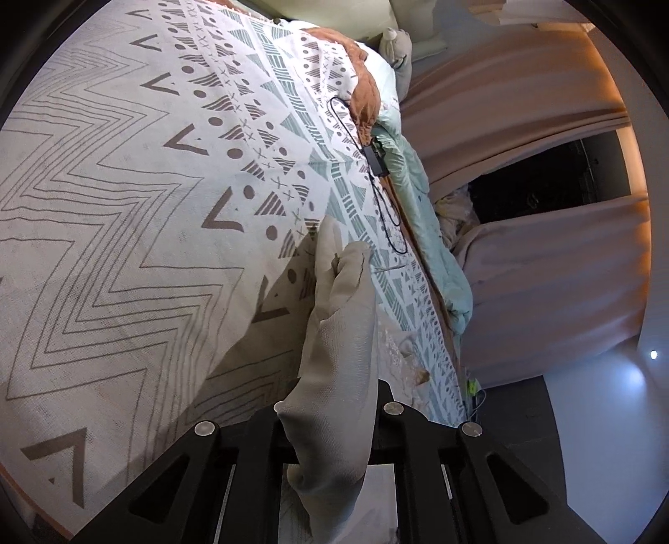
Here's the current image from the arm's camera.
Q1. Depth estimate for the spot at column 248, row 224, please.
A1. 20.2 cm

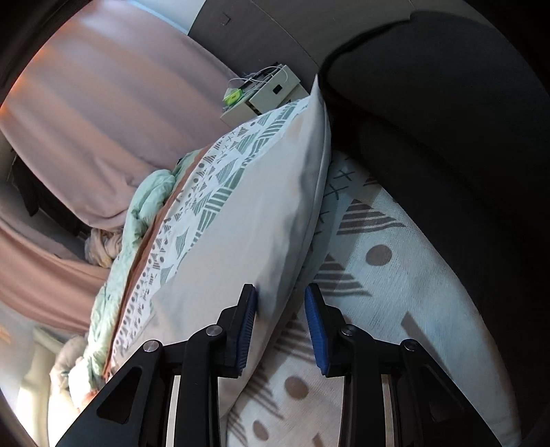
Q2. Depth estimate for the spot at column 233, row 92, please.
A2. 106.8 cm

